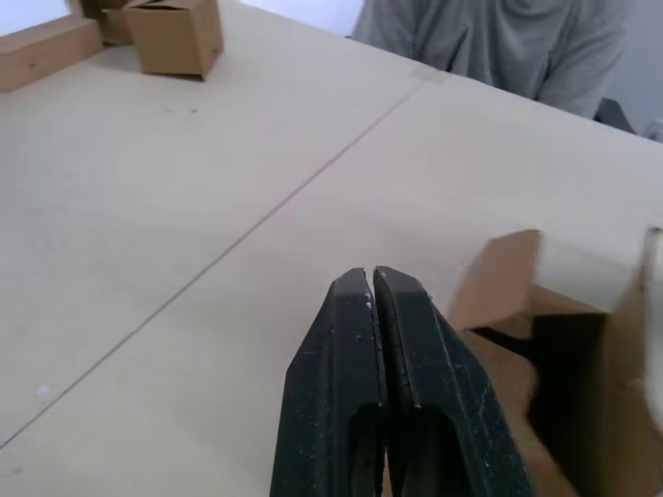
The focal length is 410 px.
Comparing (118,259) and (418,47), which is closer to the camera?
(118,259)

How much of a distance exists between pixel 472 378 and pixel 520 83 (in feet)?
2.710

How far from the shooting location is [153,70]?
18.36 inches

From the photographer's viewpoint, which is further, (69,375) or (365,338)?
(69,375)

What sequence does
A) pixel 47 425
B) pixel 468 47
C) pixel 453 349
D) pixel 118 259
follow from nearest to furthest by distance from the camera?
pixel 453 349 → pixel 47 425 → pixel 118 259 → pixel 468 47

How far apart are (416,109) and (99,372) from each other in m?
0.441

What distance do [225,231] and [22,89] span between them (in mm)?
326

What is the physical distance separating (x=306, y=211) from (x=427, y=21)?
0.597 meters

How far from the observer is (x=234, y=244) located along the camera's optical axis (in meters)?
0.303

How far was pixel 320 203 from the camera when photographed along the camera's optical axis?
13.72 inches

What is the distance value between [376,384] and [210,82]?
20.06 inches

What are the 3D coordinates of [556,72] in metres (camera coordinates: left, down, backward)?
(-0.412, -0.319, -0.740)

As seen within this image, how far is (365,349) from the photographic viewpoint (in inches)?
2.53

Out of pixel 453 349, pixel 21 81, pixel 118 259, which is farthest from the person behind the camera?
pixel 21 81

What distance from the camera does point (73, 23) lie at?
17.72 inches

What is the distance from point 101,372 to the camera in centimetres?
21.9

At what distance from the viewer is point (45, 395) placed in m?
0.207

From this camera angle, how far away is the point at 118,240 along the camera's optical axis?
11.60 inches

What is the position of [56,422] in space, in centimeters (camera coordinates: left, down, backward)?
(13.5, 8.6, -19.8)

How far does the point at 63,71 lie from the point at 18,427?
1.439 ft

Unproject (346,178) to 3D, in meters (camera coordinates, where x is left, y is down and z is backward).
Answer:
(-0.014, -0.063, -0.379)

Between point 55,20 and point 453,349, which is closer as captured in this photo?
point 453,349

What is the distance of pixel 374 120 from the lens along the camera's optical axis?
0.470m
